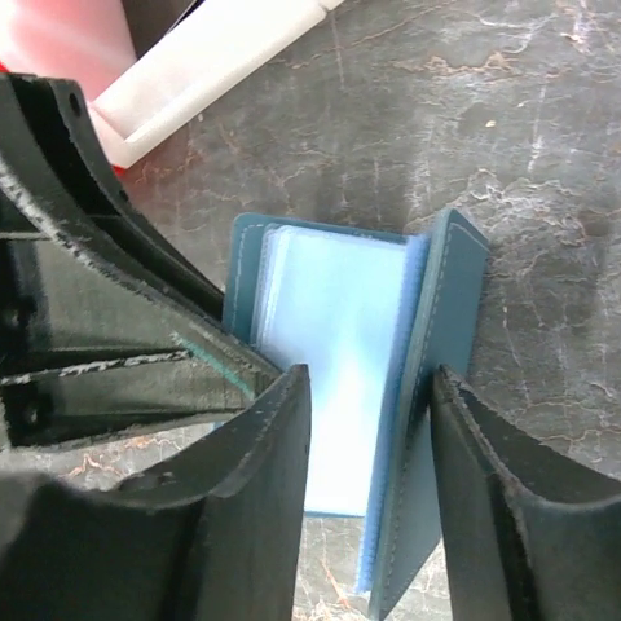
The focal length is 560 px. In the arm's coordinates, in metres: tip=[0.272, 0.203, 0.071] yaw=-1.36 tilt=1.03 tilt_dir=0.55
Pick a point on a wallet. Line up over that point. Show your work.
Wallet: pixel (349, 303)
Where the gripper would land: (376, 374)
Gap right in the image: about -0.007 m
Gap up in the image: about 0.020 m
Image right, in the arm's axes = (cos(yaw), sin(yaw)) = (cos(-1.36), sin(-1.36)) = (0.209, -0.978)
Image up, in the arm's axes = (-sin(yaw), cos(yaw)) = (0.978, 0.209)
Move = gap right * image right + gap up * image up = -0.007 * (0.209, -0.978) + 0.020 * (0.978, 0.209) = (0.018, 0.011) m
New position = tip + move = (0.272, 0.203) + (0.018, 0.011) = (0.290, 0.214) m
Length of the move = sqrt(0.018^2 + 0.011^2) = 0.021 m
Already lined up (within 0.02 m)? 0.021 >= 0.02, so no
